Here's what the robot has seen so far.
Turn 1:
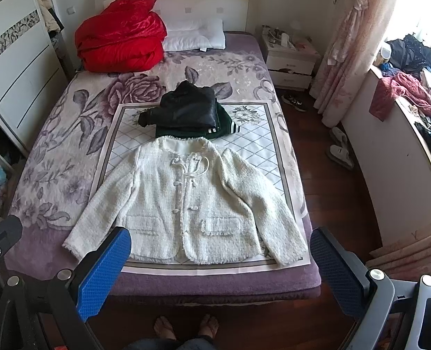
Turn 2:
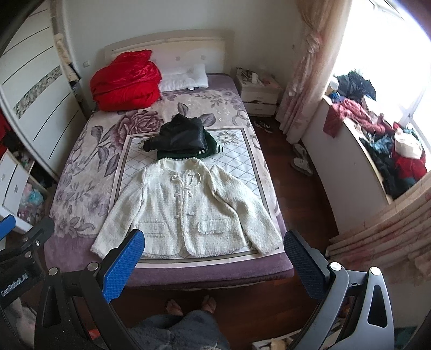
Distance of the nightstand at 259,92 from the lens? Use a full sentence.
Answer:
Measured from the camera, the nightstand at 259,92 is 1583 millimetres away.
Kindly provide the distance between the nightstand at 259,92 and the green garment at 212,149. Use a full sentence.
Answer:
The Euclidean distance from the nightstand at 259,92 to the green garment at 212,149 measures 1148 millimetres.
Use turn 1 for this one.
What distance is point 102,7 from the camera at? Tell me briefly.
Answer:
The image puts point 102,7 at a depth of 1199 millimetres.
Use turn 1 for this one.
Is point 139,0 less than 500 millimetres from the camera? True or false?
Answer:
False.
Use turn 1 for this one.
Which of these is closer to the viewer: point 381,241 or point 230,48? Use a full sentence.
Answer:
Between point 230,48 and point 381,241, the nearer to the camera turns out to be point 381,241.
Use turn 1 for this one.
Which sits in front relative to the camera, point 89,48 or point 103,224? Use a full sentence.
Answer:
Of point 89,48 and point 103,224, nearest the camera position is point 103,224.
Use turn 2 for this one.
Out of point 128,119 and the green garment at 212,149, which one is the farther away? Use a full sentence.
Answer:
Between the green garment at 212,149 and point 128,119, the one that lies farther from the camera is point 128,119.
